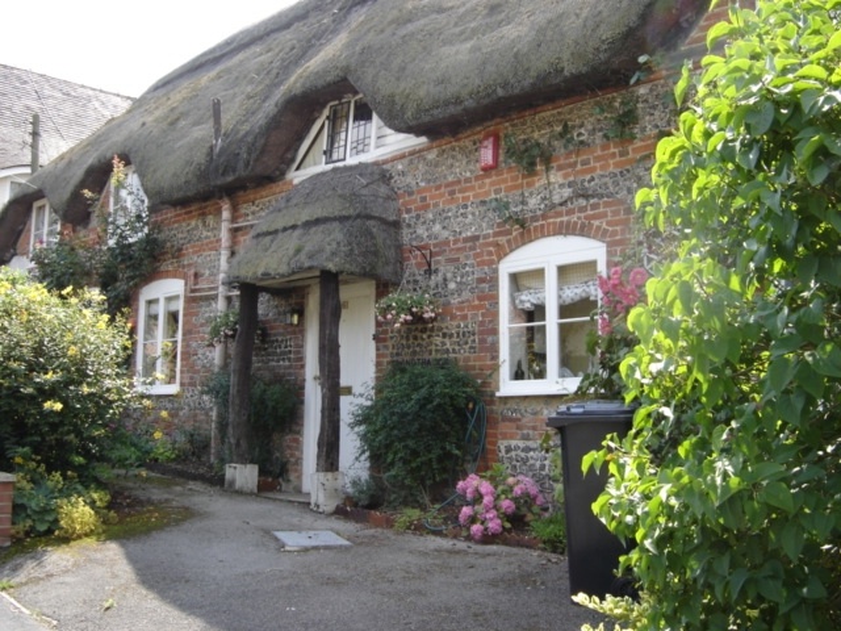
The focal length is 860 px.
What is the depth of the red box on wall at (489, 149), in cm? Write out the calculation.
Edges: (490, 133), (488, 171)
True size ≈ 36.5 cm
Size in the image = sqrt((490 - 488)^2 + (171 - 133)^2) = 38 px
Distance = focal length * true size / size in the image = 860 * 36.5 / 38 = 826.1 cm
